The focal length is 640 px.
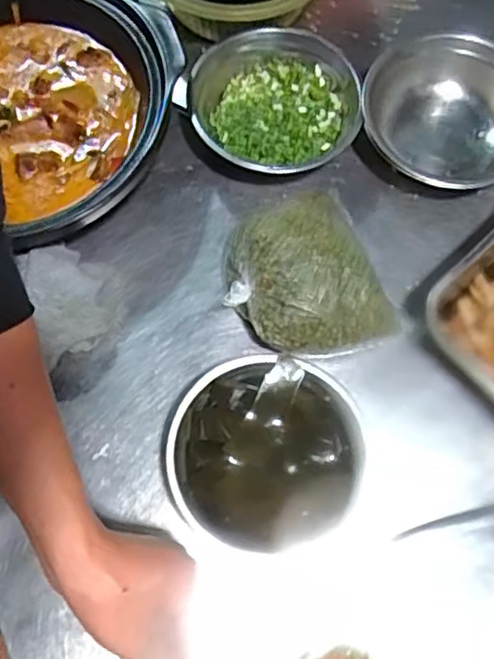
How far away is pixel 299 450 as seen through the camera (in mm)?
502

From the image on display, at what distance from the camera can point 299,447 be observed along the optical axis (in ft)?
1.649

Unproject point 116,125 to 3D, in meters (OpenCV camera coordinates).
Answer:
(-0.115, -0.180, 0.548)

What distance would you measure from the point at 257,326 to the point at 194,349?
0.224 ft

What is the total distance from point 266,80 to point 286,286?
9.13 inches

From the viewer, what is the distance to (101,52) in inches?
22.09

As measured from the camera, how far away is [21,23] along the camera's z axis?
55.7cm

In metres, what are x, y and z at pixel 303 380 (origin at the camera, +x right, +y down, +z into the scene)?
(0.045, 0.040, 0.515)

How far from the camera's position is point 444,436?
555 millimetres

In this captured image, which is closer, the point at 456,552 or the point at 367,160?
the point at 456,552

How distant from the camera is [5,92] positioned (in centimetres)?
54.8

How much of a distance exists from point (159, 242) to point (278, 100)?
183mm

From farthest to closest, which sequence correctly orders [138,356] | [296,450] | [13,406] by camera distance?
1. [138,356]
2. [296,450]
3. [13,406]

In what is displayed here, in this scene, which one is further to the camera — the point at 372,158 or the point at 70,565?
the point at 372,158

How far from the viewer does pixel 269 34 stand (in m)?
0.584

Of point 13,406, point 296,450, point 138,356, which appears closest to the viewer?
point 13,406

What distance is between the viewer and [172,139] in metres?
0.607

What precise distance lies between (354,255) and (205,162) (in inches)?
7.57

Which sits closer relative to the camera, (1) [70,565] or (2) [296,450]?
(1) [70,565]

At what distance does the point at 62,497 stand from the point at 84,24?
0.418 meters

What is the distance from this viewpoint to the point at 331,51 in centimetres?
59.1

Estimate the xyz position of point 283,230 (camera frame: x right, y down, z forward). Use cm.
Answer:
(2.9, -7.9, 51.0)

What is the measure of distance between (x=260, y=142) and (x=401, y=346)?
229mm
